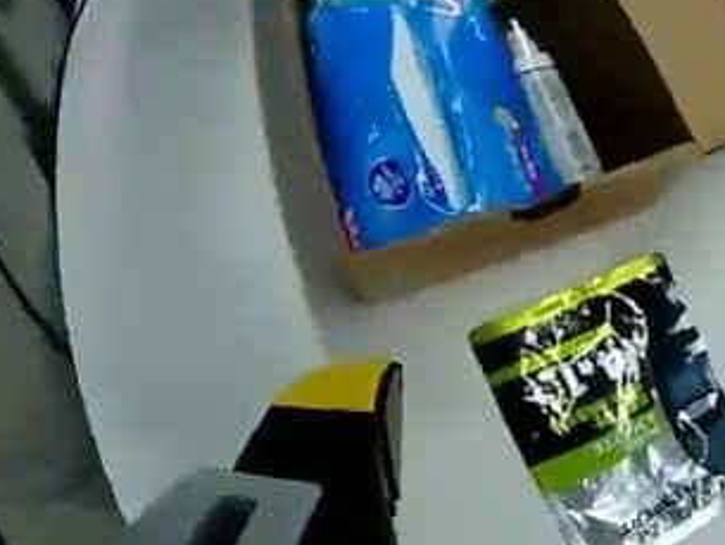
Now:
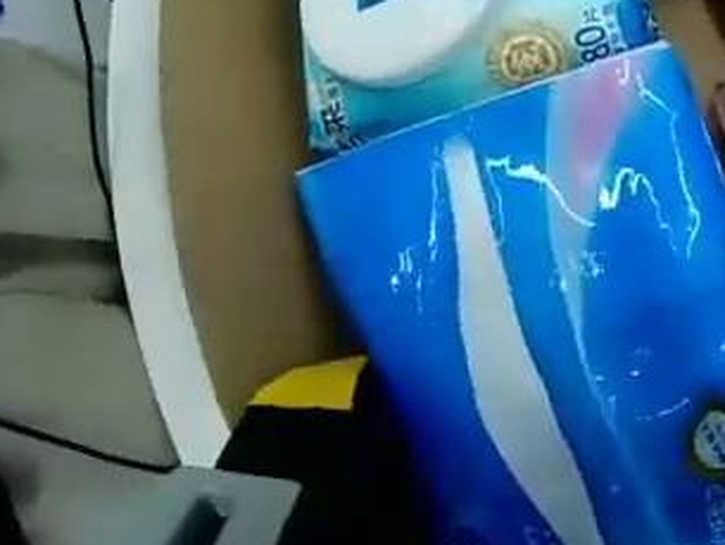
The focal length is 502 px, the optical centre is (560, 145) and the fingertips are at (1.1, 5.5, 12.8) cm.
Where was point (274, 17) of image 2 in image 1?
out of view
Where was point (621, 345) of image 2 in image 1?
[467, 81]
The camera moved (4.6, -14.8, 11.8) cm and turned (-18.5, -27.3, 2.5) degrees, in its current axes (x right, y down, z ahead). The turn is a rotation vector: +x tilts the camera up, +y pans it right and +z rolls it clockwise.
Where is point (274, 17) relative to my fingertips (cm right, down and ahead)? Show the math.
Match in image 1: out of view, so can't triangulate
Depth ≈ 13.3 cm
Right of the camera ≈ -8.8 cm
Down from the camera ≈ -3.9 cm
From the fingertips = (right, down, depth) − fingertips = (-8.8, -3.9, 13.3) − (1.1, 5.5, 12.8) = (-9.9, -9.4, 0.5) cm
Between the fingers? no
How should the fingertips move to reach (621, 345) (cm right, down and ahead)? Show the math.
Match in image 1: (467, 81)
Lens distortion: small
Corrected for the turn = (467, 81) rotated by (18.5, 27.3, -2.5) degrees = (710, -106)
Parallax in y = -106 − 345 = -451 px
Pixels from centre = -106 − 145 = -251 px
Depth = (focal length × move down − pixels from centre × move ahead) ÷ parallax = (502 × (-14.8) − (-251) × 11.8) ÷ (-451) = (-7429.6 − (-2961.8)) ÷ (-451) = -4467.8 ÷ (-451) = 9.9 cm
Right of the camera ≈ 1.3 cm
Down from the camera ≈ 4.2 cm
From the fingertips = (right, down, depth) − fingertips = (1.3, 4.2, 9.9) − (1.1, 5.5, 12.8) = (0.2, -1.3, -2.9) cm
Between the fingers? maybe
